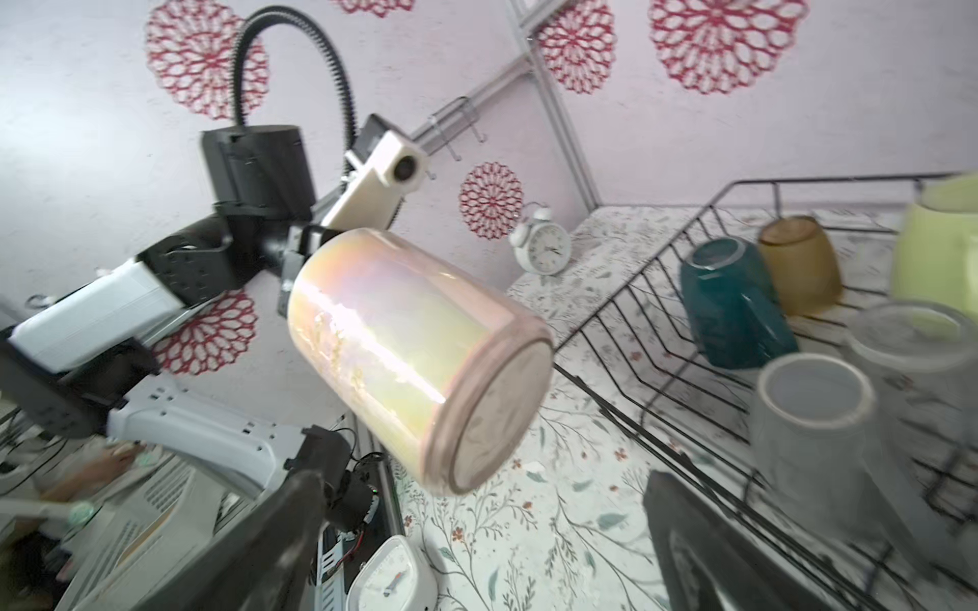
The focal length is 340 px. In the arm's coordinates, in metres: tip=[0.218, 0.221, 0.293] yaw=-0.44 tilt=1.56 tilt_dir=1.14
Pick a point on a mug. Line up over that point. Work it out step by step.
Mug: at (741, 332)
Where the gripper would land: below the image
Offset right in the image: about 0.166 m
Offset up in the image: about 0.223 m
Image right, in the arm's axes = (cos(yaw), sin(yaw)) = (cos(-0.44), sin(-0.44)) = (0.905, -0.426)
Image up, in the arm's axes = (-sin(yaw), cos(yaw)) = (0.426, 0.905)
Move = offset right * image right + offset up * image up = 0.166 * (0.905, -0.426) + 0.223 * (0.426, 0.905) = (0.245, 0.131) m
Goal = tip + move = (0.218, 0.221) + (0.245, 0.131) = (0.463, 0.352) m
Length of the move = sqrt(0.245^2 + 0.131^2) = 0.278 m
Lined up already (within 0.02 m)? 0.278 >= 0.02, so no
